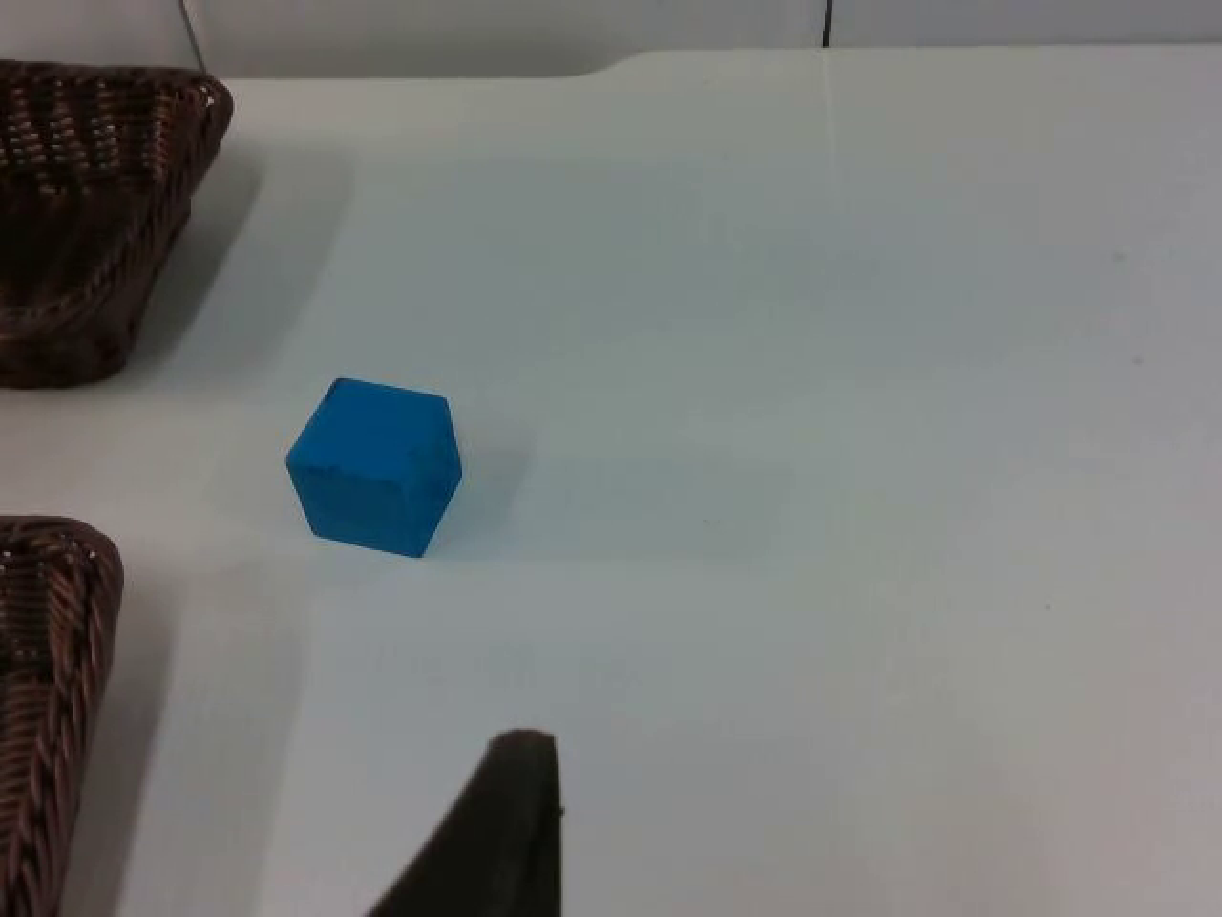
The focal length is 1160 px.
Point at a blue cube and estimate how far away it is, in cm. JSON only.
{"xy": [375, 469], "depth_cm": 44.8}
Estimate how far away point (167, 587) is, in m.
0.475
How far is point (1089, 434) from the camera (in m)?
0.508
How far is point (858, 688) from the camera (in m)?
0.432
